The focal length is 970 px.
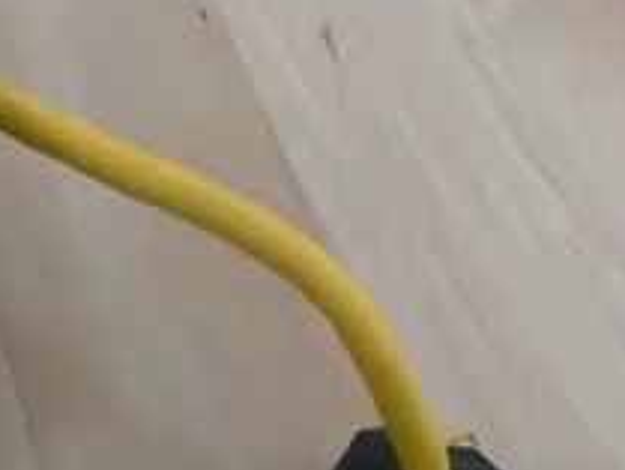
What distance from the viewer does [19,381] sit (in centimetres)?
11.1

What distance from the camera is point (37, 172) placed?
0.13 meters

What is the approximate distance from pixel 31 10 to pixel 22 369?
5.9 cm

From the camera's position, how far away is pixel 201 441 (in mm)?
111

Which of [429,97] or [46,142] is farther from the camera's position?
[429,97]

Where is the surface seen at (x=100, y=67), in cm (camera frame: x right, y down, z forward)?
(-3.0, -2.4, 14.2)

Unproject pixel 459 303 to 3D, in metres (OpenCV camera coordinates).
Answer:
(0.020, 0.009, 0.131)

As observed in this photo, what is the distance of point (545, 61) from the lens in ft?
0.54

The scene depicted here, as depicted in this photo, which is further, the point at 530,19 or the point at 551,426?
the point at 530,19

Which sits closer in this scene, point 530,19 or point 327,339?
point 327,339

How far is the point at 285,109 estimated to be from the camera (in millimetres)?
145

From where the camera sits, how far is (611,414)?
125 mm

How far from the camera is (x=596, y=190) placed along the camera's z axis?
0.489 feet

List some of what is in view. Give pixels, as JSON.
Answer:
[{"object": "yellow cord", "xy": [180, 211]}]

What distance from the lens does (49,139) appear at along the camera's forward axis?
9.9 centimetres

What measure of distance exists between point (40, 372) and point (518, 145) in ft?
0.26

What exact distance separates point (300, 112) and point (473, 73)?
3.2cm

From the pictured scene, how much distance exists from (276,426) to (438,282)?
0.03m
